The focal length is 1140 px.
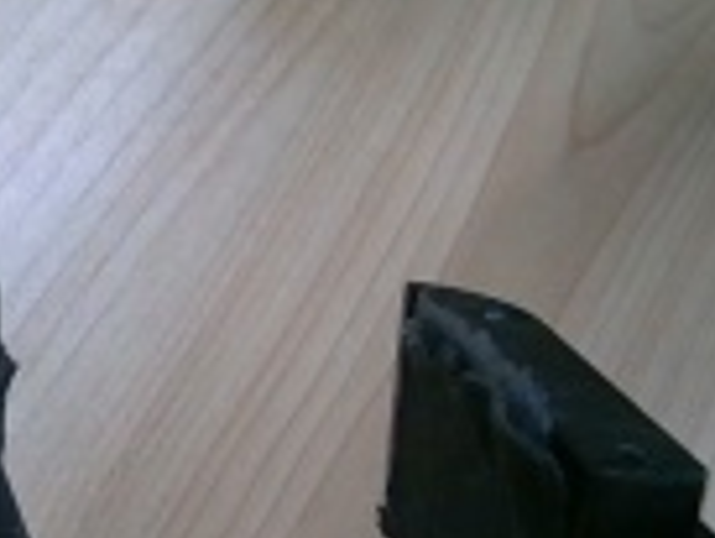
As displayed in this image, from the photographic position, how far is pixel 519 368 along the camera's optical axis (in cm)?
9.0

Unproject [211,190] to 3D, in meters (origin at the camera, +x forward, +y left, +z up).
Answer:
(0.182, 0.024, 0.012)

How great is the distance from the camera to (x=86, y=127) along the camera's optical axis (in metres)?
0.179

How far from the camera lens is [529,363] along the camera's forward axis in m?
0.091

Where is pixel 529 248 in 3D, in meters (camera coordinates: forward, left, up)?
(0.199, -0.027, 0.003)

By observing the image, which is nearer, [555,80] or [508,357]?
[508,357]

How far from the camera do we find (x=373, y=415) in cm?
17.6

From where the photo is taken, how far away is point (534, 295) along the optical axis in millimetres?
195

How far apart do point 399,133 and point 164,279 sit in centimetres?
5.0

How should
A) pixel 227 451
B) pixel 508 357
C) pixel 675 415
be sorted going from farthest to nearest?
pixel 675 415 → pixel 227 451 → pixel 508 357

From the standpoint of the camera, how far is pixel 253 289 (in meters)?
0.178

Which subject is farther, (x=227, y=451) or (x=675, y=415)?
(x=675, y=415)

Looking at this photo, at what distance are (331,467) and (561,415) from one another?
0.091 meters

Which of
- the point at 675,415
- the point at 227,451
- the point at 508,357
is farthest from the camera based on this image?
the point at 675,415

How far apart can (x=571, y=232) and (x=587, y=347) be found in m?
0.020

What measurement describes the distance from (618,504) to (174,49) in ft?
0.437

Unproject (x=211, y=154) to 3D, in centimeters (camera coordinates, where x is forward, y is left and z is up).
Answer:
(18.5, 2.4, 1.9)

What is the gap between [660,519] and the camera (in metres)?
0.078

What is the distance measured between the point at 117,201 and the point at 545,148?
0.076 metres

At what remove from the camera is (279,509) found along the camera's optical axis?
0.165 meters

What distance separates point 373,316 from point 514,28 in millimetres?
64

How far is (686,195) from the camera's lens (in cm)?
21.4
